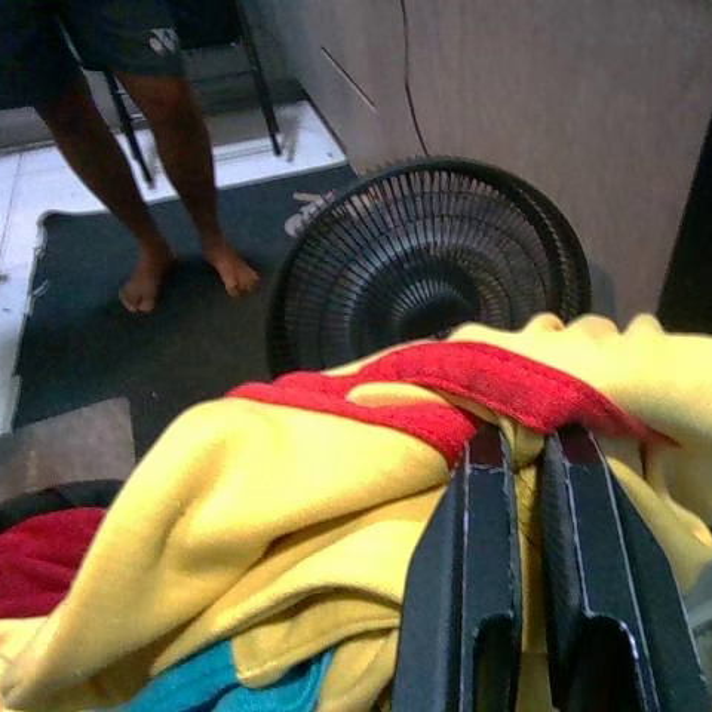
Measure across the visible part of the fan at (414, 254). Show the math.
True size ≈ 28.8 cm
Edge pixels: (276, 282), (569, 223)
Size in the image = √((569 - 276)² + (282 - 223)²) = 299 px
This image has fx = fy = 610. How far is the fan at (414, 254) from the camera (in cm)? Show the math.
Distance = focal length · true size / size in the image = 610 · 28.8 / 299 = 58.8 cm
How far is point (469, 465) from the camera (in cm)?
9.5
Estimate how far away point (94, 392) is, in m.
1.104
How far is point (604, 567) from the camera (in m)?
0.074
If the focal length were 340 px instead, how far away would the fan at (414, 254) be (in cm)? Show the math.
Distance = focal length · true size / size in the image = 340 · 28.8 / 299 = 32.7 cm
